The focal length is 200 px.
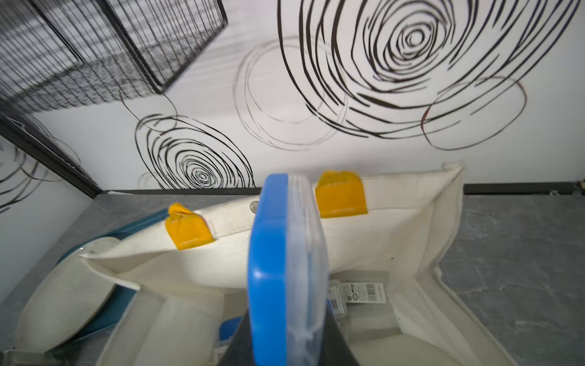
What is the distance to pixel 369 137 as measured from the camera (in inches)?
14.51

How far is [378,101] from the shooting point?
1.054 feet

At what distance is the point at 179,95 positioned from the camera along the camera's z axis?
39.3 centimetres

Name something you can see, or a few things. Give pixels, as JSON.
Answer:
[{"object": "blue case", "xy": [285, 269]}]

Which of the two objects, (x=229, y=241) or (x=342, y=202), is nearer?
(x=342, y=202)

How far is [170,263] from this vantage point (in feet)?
0.664

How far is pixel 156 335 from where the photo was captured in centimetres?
16.1

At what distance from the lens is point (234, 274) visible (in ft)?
0.714

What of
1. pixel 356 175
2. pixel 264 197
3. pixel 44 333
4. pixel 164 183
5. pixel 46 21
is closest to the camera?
pixel 264 197

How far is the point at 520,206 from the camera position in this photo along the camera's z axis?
0.326 m

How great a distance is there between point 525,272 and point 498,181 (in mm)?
164

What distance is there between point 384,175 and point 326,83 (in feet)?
0.704

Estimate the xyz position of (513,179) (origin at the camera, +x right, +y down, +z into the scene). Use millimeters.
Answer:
(405, -5, 363)

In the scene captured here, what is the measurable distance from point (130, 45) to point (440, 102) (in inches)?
14.69

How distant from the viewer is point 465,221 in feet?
1.090

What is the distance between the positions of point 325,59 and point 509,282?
37.7 centimetres

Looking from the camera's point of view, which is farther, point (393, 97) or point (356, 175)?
point (393, 97)

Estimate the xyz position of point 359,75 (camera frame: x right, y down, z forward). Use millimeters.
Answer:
(108, -147, 301)
